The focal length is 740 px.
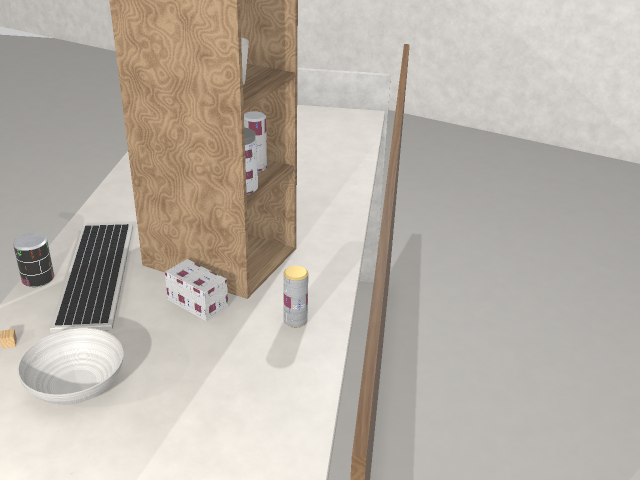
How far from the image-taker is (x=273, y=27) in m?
1.621

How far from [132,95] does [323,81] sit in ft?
3.954

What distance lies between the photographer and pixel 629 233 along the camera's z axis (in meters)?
3.503

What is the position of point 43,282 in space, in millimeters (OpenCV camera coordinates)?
(-645, 99, 1738)

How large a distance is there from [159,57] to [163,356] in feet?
2.006

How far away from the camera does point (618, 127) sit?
4113 mm

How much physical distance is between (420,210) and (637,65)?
56.56 inches

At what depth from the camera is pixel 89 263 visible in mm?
1805

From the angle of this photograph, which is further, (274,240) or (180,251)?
(274,240)

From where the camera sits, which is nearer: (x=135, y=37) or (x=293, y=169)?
(x=135, y=37)

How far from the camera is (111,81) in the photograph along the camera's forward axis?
5068mm

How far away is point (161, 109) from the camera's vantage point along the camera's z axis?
1565 millimetres

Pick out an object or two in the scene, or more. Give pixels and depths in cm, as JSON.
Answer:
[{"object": "box", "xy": [196, 289], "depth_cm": 161.8}, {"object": "can", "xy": [33, 259], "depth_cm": 169.8}]

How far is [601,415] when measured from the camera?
2489 millimetres

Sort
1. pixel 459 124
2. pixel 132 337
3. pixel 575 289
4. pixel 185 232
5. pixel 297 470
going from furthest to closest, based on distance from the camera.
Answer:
pixel 459 124, pixel 575 289, pixel 185 232, pixel 132 337, pixel 297 470

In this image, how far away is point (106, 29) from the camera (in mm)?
5561

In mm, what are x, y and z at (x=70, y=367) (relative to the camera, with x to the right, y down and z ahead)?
(-503, 257, 1501)

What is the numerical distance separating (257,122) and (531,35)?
2899 millimetres
